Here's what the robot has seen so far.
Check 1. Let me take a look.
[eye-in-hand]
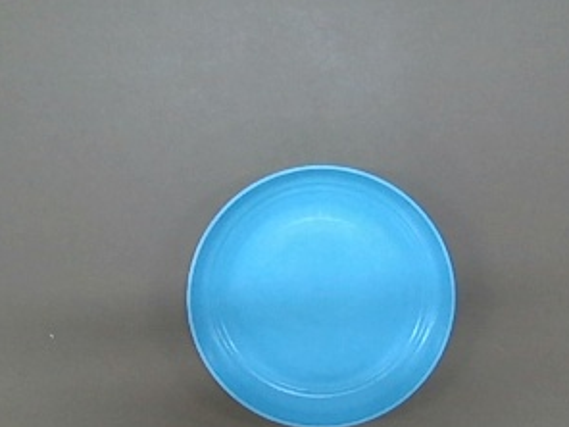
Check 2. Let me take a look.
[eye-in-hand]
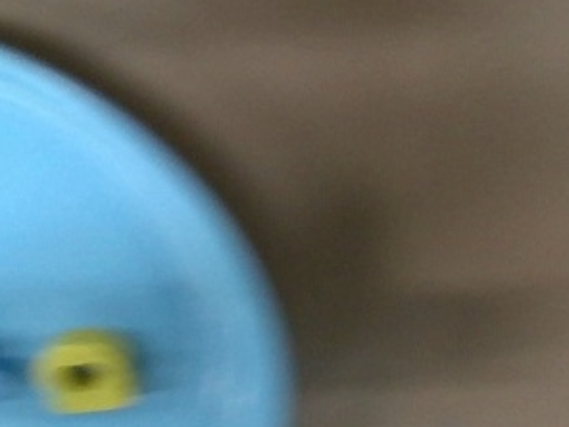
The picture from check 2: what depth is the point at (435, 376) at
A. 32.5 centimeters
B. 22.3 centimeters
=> B
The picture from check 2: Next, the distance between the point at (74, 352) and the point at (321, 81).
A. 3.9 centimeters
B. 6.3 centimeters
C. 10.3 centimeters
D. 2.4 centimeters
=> C
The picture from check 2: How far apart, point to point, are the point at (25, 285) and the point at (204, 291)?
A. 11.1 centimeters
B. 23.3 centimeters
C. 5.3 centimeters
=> C
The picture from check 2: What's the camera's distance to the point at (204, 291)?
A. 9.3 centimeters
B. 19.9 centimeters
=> B
